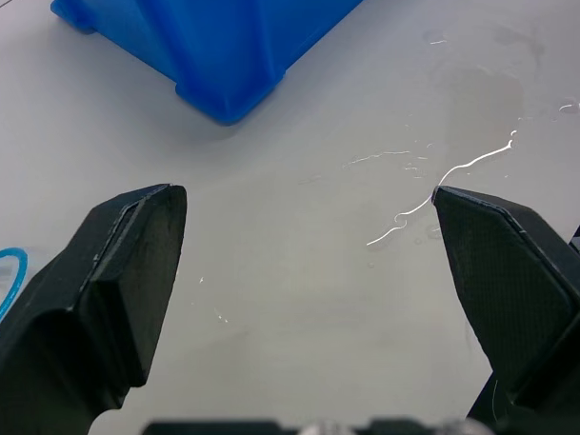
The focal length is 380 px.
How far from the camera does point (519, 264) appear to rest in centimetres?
6.5

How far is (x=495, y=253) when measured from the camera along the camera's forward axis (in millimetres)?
71

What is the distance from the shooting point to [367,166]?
0.186 metres

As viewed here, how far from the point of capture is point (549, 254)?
0.062m

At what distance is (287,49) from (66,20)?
230 mm

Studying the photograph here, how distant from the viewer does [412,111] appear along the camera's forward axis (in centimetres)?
20.2

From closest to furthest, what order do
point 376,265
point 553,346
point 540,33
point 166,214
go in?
point 553,346
point 166,214
point 376,265
point 540,33

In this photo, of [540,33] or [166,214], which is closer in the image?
[166,214]

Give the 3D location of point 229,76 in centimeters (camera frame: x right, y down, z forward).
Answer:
(-3.1, -7.1, 18.7)

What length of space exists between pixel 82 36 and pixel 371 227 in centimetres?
28.2

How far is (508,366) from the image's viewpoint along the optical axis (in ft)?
0.224

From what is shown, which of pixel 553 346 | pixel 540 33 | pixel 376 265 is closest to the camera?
pixel 553 346

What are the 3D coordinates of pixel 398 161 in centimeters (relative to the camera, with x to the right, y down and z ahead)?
(5.4, -2.8, 18.5)

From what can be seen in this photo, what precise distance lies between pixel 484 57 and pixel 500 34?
2.5 centimetres

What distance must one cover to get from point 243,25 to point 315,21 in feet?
0.193

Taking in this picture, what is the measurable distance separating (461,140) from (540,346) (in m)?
0.147

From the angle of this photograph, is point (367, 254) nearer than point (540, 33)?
Yes

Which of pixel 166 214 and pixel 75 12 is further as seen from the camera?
pixel 75 12

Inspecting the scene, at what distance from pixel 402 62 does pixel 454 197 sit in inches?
6.43

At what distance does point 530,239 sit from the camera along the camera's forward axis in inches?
2.54

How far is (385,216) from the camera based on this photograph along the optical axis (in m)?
0.169

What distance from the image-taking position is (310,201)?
179 millimetres

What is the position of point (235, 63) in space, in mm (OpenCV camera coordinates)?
(-27, -76, 185)
